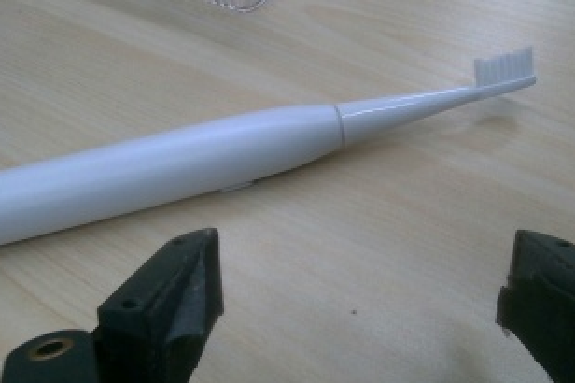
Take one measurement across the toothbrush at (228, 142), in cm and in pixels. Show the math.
Real size ≈ 2.5 cm
Endpoints: (223, 118), (239, 185)
Size in pixels = √((239 − 223)² + (185 − 118)²) = 69 px
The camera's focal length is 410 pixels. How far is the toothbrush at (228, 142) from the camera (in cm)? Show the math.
Distance = focal length × real size / size in pixels = 410 × 2.5 / 69 = 14.9 cm
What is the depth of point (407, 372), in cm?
12.6
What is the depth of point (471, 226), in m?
0.148
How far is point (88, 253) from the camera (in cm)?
15.0
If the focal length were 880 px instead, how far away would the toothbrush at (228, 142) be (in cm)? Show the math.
Distance = focal length × real size / size in pixels = 880 × 2.5 / 69 = 31.9 cm
